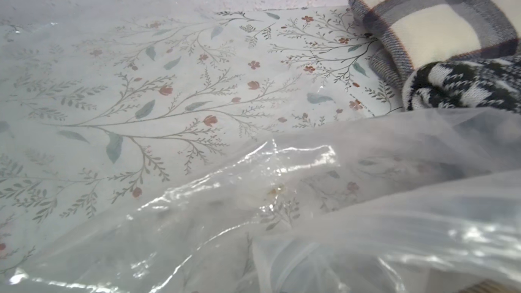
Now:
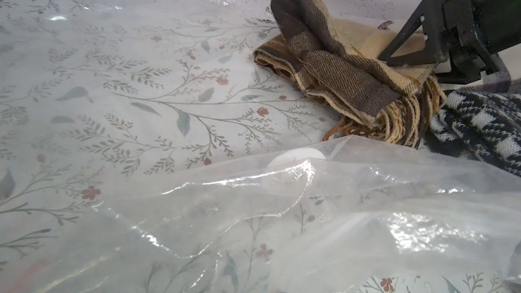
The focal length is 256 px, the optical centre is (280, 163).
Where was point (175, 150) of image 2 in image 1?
[100, 183]
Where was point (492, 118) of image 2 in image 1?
[486, 94]
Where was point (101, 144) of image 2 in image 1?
[16, 187]
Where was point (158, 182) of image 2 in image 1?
[73, 226]
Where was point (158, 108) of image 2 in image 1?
[87, 133]
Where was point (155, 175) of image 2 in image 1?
[72, 217]
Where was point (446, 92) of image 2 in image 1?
[429, 66]
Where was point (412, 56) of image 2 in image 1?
moved
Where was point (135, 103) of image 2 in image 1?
[61, 131]
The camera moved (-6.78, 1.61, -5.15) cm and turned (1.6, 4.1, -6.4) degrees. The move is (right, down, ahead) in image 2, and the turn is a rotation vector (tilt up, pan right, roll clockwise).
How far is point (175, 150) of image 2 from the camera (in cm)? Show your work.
Match in image 1: (100, 183)
Lens distortion: small
Without the rotation = (100, 183) rotated by (-1.6, -4.1, 6.4) degrees = (69, 169)
Shift in x = 69 - 175 = -106 px
Pixels from centre = 69 - 280 = -211 px
Depth = (focal length · move right - pixels from centre · move ahead) / shift = (256 · (-6.78) - (-211) · (-5.15)) / (-106) = (-1735.68 - 1086.65) / (-106) = -2822.33 / (-106) = 26.6 cm
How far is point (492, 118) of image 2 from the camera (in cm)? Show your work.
Match in image 1: (486, 94)
Lens distortion: small
Without the rotation = (486, 94) rotated by (-1.6, -4.1, 6.4) degrees = (462, 126)
Shift in x = 462 - 492 = -30 px
Pixels from centre = 462 - 280 = 182 px
Depth = (focal length · move right - pixels from centre · move ahead) / shift = (256 · (-6.78) - 182 · (-5.15)) / (-30) = (-1735.68 - (-937.3)) / (-30) = -798.38 / (-30) = 26.6 cm
